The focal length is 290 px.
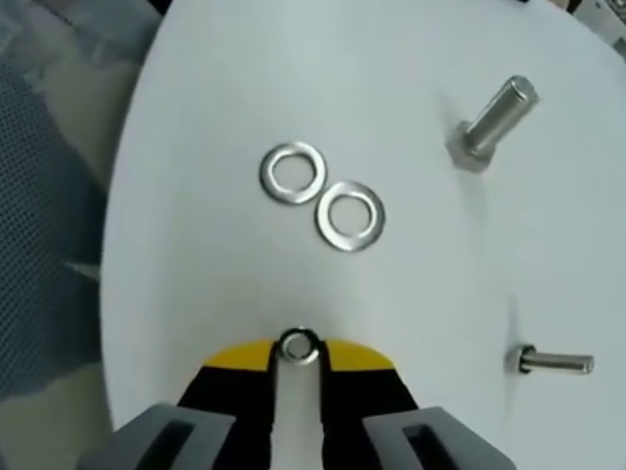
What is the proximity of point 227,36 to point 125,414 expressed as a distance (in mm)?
258

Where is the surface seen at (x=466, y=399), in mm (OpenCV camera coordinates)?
(84, 90, 122)

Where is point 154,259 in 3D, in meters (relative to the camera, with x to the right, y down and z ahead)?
(-0.079, 0.014, 0.130)

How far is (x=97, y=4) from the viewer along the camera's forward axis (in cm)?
12.1

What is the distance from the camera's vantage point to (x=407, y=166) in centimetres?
15.2

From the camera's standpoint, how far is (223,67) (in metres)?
0.163

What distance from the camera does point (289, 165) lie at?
147 millimetres

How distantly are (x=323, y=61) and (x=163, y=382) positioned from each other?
0.696ft

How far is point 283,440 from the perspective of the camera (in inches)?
4.43

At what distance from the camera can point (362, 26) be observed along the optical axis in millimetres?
183

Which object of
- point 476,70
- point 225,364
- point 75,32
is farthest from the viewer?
point 476,70

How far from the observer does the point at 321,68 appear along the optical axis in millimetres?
167

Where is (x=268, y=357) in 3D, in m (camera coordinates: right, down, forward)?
(-0.014, 0.041, 0.091)

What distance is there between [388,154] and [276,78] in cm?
8.5

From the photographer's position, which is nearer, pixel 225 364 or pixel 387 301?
pixel 225 364

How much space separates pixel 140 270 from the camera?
0.128m

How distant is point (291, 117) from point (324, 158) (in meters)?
0.032

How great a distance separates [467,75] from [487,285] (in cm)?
15.8

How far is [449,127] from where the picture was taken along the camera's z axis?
162 millimetres

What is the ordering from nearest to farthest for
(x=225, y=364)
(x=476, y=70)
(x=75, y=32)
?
1. (x=225, y=364)
2. (x=75, y=32)
3. (x=476, y=70)

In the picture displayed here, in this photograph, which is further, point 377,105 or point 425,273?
point 377,105

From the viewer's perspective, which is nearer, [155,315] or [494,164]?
[155,315]

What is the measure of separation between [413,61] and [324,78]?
7.3 cm
